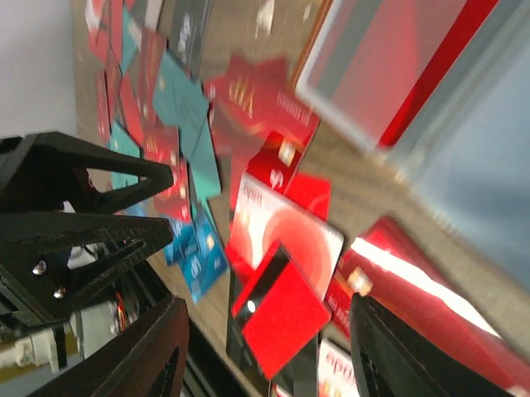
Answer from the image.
What left-right shift would put the TCP in line with the card holder seen at (x=472, y=165) in inches? Return JSON. Count right as positive.
Answer: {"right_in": 2.7}
Up or down in my own frame, to aim at the card holder seen at (x=472, y=165)? Return JSON.
Answer: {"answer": "up"}
how far do the fingers have to go forward to get to the card holder seen at (x=472, y=165)
Measure in inches. Return JSON.
Answer: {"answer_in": 1.3}
